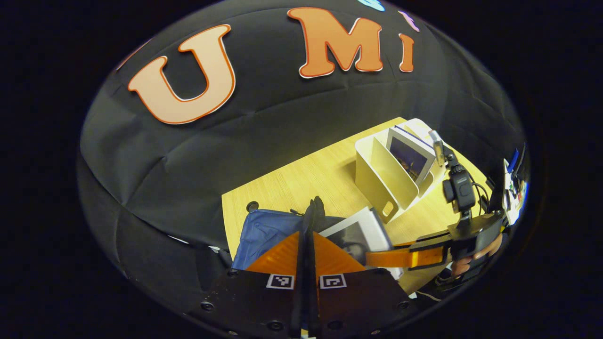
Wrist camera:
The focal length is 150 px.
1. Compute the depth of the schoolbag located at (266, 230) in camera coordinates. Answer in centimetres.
Around 38.6 centimetres.
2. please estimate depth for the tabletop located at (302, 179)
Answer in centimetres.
Around 61.9 centimetres.
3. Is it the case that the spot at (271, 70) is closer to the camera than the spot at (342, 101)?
Yes.
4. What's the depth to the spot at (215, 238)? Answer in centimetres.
Around 66.8 centimetres.
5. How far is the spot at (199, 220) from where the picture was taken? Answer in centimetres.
Around 56.4 centimetres.
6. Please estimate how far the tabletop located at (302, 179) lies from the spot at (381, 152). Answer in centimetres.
Around 33.4 centimetres.
